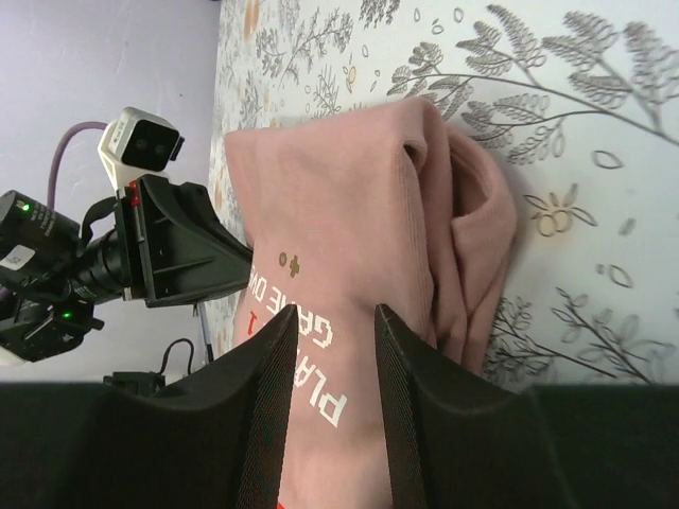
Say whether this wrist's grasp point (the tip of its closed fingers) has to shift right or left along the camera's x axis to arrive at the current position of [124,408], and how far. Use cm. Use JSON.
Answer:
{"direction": "left", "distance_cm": 1.8}

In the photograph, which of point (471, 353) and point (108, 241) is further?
point (108, 241)

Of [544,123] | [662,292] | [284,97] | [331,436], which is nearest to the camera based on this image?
[662,292]

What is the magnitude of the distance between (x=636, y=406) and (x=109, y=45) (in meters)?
0.767

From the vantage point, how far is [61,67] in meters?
0.607

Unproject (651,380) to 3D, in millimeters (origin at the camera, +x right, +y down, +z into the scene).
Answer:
(57, 22, 76)

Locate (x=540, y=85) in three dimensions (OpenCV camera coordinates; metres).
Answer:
(0.048, -0.041, 0.098)

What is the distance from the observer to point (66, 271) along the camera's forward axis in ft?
1.162

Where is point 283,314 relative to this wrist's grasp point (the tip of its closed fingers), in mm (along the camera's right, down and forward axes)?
(-17, -1, -15)

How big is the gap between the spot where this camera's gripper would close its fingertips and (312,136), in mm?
66

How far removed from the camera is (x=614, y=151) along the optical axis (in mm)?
82

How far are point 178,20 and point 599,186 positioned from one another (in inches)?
28.38

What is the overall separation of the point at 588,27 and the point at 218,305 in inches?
22.55

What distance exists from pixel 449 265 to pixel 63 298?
368mm

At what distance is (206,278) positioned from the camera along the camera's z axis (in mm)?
300

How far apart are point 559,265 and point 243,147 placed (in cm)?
20.6

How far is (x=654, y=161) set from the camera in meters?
0.076

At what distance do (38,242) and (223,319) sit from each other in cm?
26.6

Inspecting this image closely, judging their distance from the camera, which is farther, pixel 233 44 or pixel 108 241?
pixel 233 44

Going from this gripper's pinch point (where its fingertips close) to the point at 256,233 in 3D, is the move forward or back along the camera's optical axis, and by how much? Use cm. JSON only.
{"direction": "forward", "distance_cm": 11.1}

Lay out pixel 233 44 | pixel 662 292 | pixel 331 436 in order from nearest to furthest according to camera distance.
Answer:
pixel 662 292, pixel 331 436, pixel 233 44

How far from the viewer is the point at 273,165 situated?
20.1 cm

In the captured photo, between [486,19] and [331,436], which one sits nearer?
[486,19]

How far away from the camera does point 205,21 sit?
0.650m

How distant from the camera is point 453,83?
127 mm

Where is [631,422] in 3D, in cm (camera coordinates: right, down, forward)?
(2.3, 1.3, 3.2)

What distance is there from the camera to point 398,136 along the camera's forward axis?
10.9 centimetres
